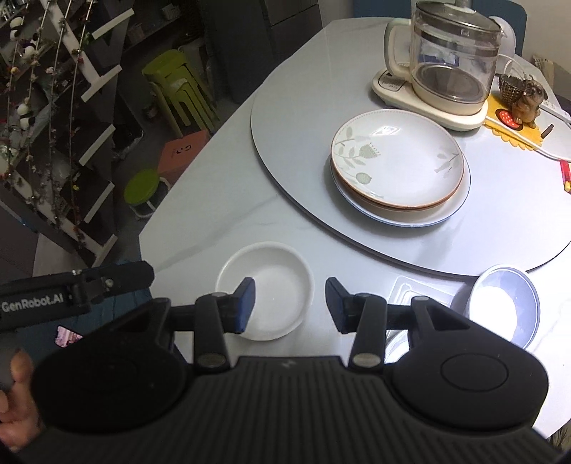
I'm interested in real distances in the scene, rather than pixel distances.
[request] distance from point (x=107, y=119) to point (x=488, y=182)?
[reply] 175.6 cm
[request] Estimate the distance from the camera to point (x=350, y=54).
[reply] 61.4 cm
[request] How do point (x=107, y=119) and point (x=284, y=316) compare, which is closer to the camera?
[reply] point (x=284, y=316)
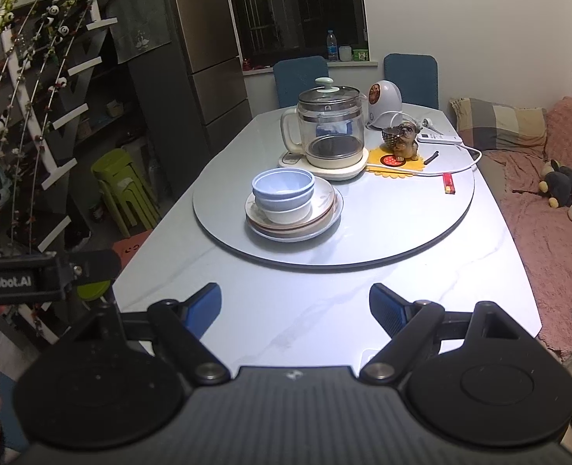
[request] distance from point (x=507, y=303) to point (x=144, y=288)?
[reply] 71.4 cm
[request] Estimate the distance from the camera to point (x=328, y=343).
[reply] 41.6 cm
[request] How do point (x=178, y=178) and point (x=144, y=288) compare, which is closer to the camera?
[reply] point (x=144, y=288)
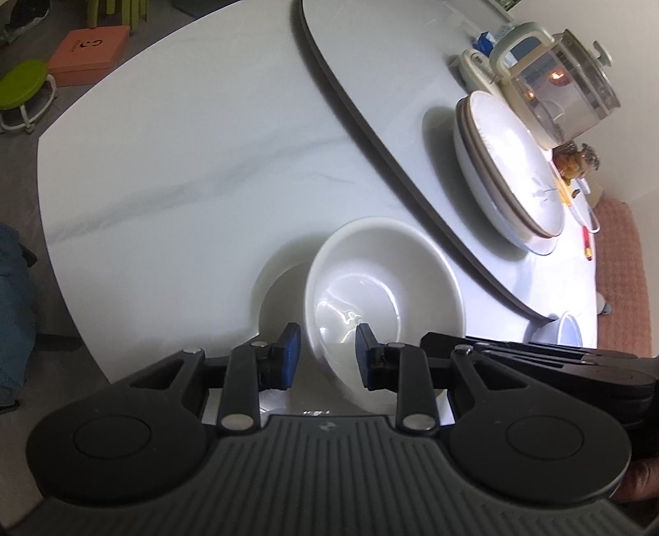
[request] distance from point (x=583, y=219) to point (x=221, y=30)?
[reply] 77.5 cm
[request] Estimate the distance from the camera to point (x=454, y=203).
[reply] 27.8 cm
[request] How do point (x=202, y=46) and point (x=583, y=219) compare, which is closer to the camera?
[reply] point (x=202, y=46)
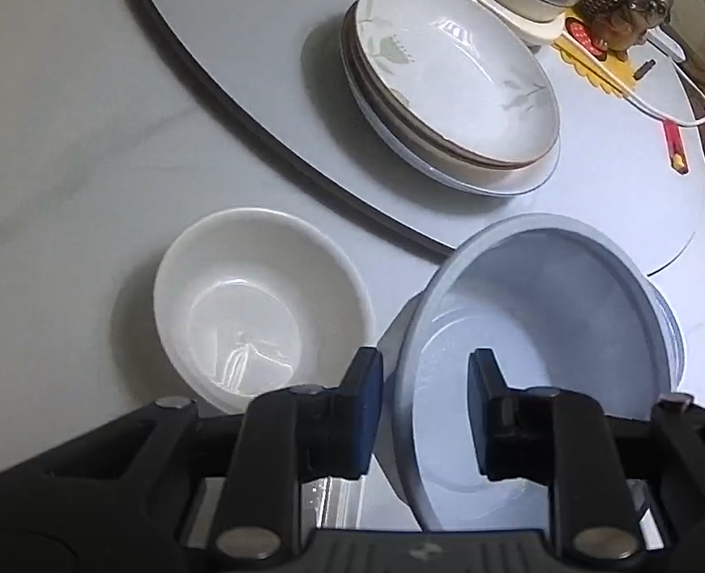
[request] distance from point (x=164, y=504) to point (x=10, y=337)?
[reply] 25.6 cm
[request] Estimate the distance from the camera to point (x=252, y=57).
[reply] 41.0 cm
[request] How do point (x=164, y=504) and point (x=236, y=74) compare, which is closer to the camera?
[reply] point (x=164, y=504)
